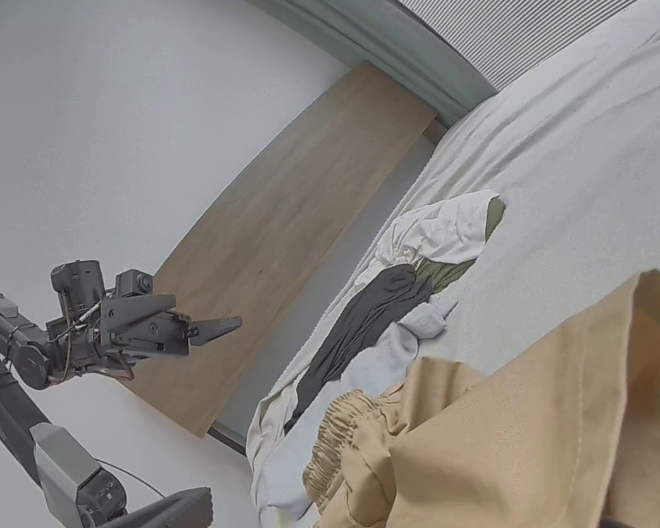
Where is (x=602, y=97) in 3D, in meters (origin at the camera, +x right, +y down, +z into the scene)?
(0.404, -0.279, 0.391)

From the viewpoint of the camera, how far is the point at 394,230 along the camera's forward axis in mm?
652

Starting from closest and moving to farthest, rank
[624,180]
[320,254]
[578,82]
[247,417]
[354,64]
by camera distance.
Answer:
[624,180] → [578,82] → [247,417] → [320,254] → [354,64]

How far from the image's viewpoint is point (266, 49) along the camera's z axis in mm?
1301

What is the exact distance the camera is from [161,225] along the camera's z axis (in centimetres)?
102.7

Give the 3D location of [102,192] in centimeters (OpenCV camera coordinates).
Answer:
(-75.5, -26.3, 99.3)

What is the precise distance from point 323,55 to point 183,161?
78.3 cm

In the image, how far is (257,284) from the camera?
0.998 metres

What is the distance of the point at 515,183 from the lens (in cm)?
47.1

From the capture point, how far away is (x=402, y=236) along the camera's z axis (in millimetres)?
614

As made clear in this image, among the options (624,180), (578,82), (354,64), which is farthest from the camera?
(354,64)

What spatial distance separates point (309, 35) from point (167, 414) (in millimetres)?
1572

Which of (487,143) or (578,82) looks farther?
(487,143)

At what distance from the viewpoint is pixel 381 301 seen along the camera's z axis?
1.760ft

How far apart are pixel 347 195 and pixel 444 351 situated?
2.807ft

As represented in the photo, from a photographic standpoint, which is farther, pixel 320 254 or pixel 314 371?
pixel 320 254

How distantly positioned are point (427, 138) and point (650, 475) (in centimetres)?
149.5

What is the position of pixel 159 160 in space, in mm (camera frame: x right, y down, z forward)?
(-583, -368, 1073)

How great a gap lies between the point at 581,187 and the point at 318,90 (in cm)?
122.5

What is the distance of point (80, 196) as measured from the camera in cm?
96.7

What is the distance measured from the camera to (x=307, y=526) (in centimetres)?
32.4

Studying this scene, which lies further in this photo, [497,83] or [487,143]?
[497,83]

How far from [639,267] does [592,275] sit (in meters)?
0.044
